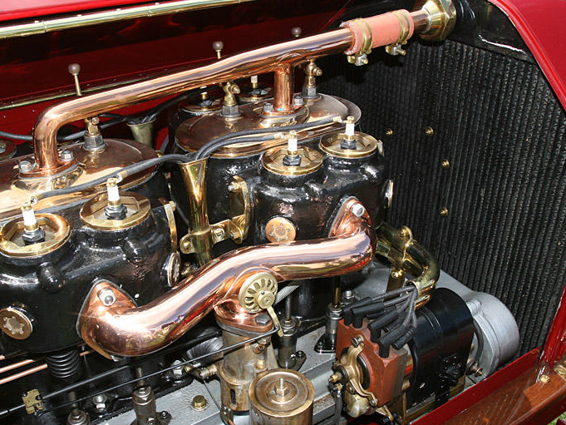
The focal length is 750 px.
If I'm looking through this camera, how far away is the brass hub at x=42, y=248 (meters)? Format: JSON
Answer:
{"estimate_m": 0.749}
